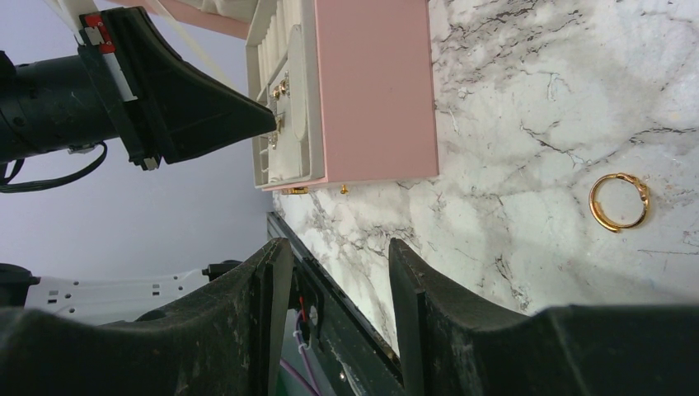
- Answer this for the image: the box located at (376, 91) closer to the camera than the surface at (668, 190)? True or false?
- False.
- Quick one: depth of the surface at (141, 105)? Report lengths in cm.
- 22.9 centimeters.
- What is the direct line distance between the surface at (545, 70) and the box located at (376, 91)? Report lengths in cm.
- 9.2 centimeters.
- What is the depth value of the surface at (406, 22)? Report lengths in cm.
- 22.5 centimeters.
